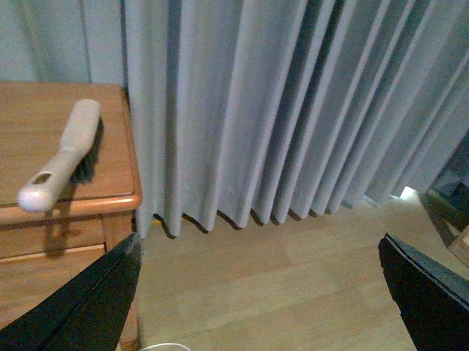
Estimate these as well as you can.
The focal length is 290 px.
gripper pushed 40cm where it points... still short of the light wooden nightstand? no
From fingertips to the brush, what's the distance? Tell me briefly. The brush is located 27.0cm from the end effector's fingertips.
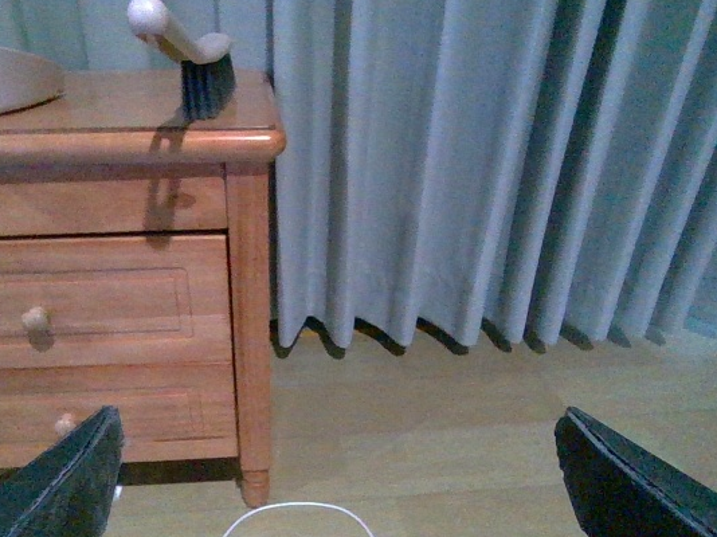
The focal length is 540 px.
gripper pushed 20cm where it points... still short of the light wooden nightstand? yes
